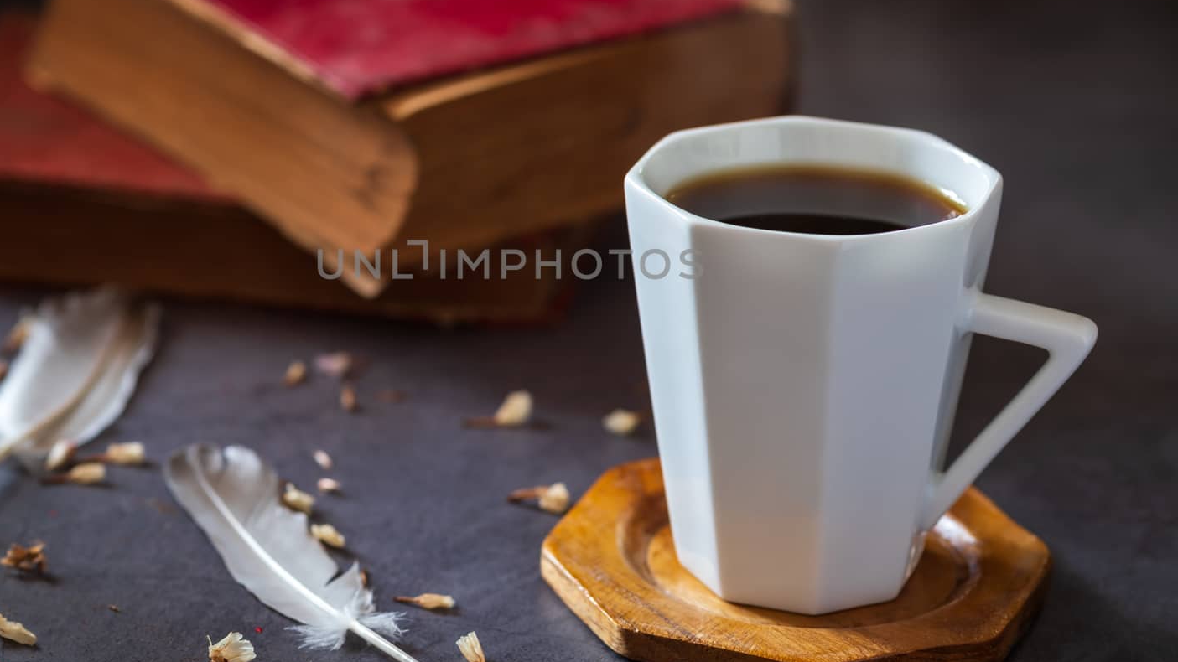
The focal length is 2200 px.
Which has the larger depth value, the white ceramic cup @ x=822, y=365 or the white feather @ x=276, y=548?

The white feather is the farther one.

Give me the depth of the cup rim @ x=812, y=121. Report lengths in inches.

It's about 18.6 in away.

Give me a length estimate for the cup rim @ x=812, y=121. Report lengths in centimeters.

It comes to about 7.5 cm.

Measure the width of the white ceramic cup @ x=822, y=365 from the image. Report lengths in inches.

Approximately 3.4 in.

